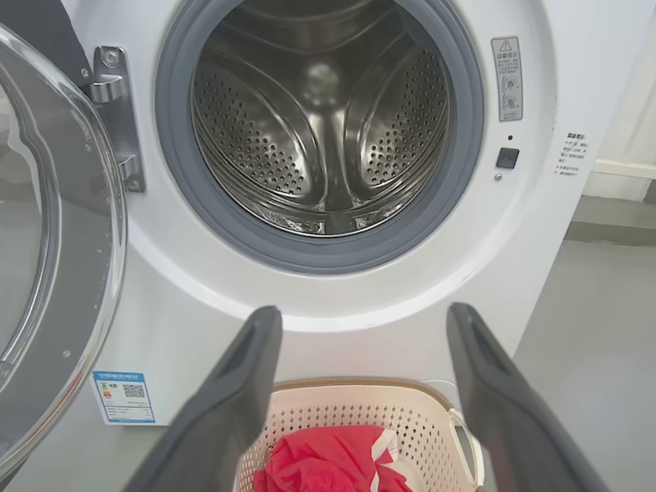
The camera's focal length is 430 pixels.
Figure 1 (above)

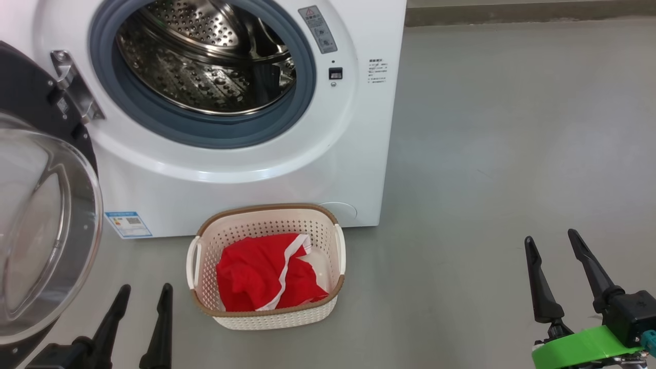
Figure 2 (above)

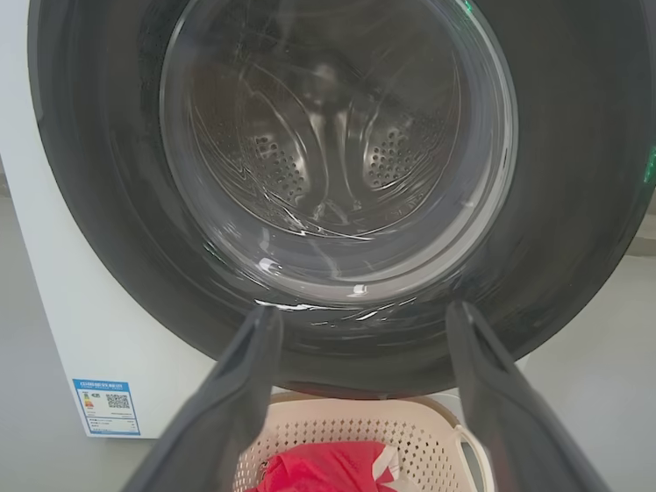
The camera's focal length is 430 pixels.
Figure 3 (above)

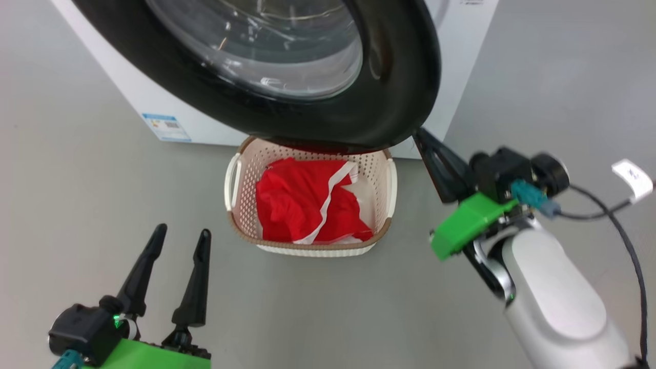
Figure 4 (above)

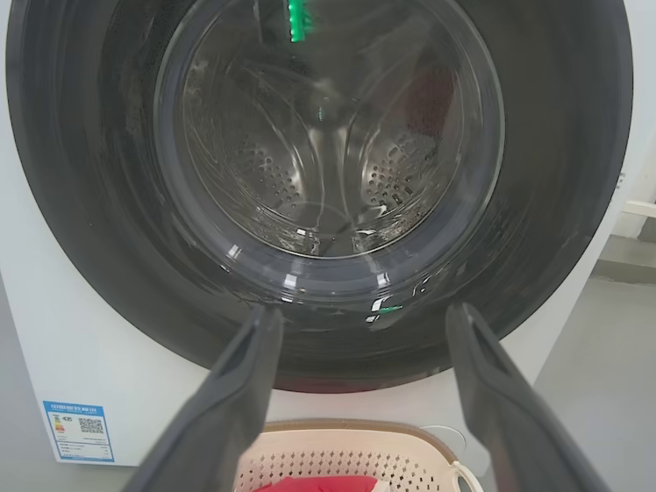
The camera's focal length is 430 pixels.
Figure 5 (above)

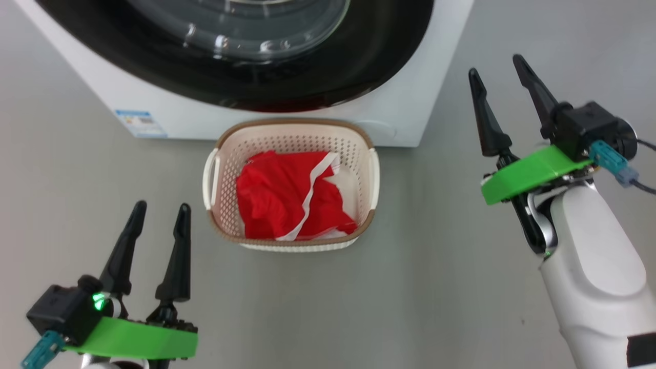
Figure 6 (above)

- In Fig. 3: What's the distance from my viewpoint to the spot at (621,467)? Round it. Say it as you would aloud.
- sixty-one centimetres
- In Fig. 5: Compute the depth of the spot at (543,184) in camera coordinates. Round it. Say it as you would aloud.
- thirty-four centimetres
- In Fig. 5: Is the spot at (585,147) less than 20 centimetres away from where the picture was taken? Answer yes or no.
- no
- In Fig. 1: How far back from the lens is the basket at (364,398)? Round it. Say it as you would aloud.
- fifty-eight centimetres
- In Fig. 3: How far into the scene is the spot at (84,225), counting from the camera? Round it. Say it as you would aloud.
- forty centimetres
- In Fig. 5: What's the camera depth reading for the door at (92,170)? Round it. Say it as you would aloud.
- thirty-four centimetres
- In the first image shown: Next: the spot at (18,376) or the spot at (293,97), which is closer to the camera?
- the spot at (18,376)
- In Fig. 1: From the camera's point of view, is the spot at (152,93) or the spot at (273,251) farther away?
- the spot at (273,251)
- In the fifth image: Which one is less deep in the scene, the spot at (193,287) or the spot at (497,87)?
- the spot at (497,87)
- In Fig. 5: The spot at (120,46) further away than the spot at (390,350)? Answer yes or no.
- no
